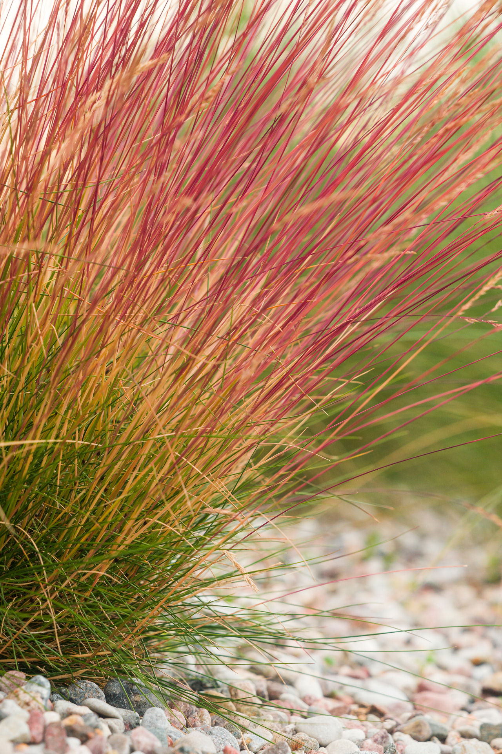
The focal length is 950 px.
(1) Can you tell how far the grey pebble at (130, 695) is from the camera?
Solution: Approximately 23.6 inches.
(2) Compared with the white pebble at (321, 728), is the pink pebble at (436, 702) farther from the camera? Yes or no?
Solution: Yes.
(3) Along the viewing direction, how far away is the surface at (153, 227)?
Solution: Approximately 22.2 inches.
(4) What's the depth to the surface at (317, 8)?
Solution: Approximately 24.0 inches.
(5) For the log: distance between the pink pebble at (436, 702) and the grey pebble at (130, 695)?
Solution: Approximately 10.8 inches.
